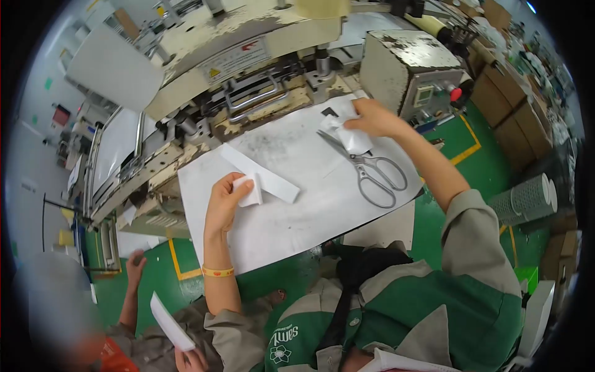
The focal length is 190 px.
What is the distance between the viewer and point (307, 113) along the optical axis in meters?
0.427

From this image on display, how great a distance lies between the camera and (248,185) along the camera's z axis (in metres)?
0.319

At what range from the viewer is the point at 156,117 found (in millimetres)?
301

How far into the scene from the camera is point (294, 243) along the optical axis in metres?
0.351

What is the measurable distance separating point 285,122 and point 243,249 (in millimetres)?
295

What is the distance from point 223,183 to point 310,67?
0.380 metres

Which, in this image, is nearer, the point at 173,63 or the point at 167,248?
the point at 173,63

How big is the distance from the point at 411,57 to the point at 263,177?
35.7 centimetres

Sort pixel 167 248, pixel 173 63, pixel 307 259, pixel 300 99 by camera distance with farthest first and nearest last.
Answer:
1. pixel 167 248
2. pixel 307 259
3. pixel 300 99
4. pixel 173 63

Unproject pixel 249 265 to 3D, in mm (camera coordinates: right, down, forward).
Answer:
(-99, 156, 351)

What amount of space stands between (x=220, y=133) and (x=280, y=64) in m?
0.223

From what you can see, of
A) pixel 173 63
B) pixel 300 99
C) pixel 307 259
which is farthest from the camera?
pixel 307 259

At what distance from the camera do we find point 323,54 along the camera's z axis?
361mm

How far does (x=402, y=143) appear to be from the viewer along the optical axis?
277 mm

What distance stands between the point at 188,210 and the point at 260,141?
236mm

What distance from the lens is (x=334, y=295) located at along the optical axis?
0.289 meters

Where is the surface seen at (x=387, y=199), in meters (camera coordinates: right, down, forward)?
(0.176, 0.024, 0.348)

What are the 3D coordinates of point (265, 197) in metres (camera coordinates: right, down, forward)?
(-0.065, 0.021, 0.377)

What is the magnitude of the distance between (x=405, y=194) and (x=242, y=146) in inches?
14.69

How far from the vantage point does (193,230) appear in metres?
0.388

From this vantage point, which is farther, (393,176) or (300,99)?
(300,99)

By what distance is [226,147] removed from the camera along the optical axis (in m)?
0.325
